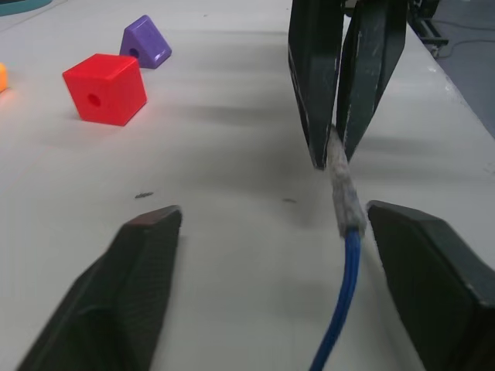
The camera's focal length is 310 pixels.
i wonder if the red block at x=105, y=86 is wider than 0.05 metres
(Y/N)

N.

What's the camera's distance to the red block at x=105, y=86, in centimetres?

15.7

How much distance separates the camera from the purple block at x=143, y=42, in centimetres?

21.6

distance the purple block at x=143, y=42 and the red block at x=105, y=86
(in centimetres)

7.8

